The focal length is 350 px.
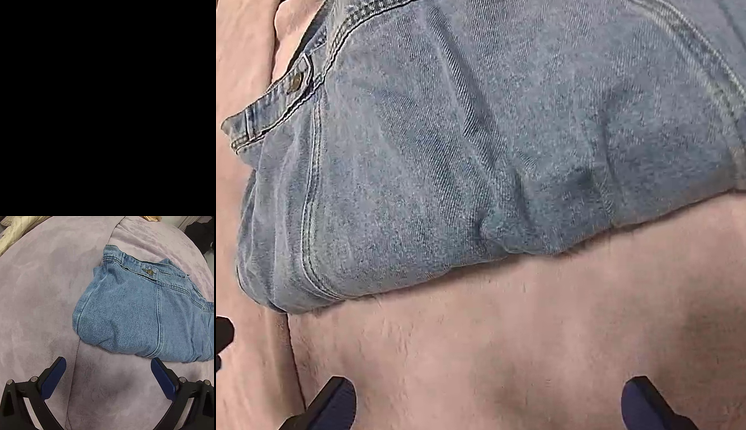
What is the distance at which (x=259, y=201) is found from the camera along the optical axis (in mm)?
248

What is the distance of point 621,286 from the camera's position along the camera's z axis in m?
0.131

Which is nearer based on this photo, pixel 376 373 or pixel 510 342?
pixel 510 342

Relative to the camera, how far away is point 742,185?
0.105 metres

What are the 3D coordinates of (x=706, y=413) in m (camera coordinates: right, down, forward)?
(0.093, 0.076, 0.100)

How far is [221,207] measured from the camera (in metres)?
0.347

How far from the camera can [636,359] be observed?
121 millimetres

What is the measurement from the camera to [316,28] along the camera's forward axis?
0.235m

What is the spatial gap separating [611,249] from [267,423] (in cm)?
36.1

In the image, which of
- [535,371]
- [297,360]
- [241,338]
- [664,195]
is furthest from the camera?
[241,338]

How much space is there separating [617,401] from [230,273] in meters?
0.402

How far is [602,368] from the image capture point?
0.417 ft

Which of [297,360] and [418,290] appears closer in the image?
[418,290]

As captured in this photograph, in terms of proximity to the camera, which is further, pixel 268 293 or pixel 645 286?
pixel 268 293

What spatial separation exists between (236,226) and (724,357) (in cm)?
44.1

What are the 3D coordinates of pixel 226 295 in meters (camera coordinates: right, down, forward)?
(-0.305, 0.077, 0.319)

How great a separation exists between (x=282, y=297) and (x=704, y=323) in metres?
0.273

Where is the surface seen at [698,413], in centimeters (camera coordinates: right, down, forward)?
(9.1, 7.7, 10.2)

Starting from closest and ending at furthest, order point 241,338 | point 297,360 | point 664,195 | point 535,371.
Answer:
point 664,195 → point 535,371 → point 297,360 → point 241,338

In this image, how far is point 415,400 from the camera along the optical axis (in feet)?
0.557

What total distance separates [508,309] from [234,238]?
1.124 feet

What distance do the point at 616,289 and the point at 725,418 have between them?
0.248 feet

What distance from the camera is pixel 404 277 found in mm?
167
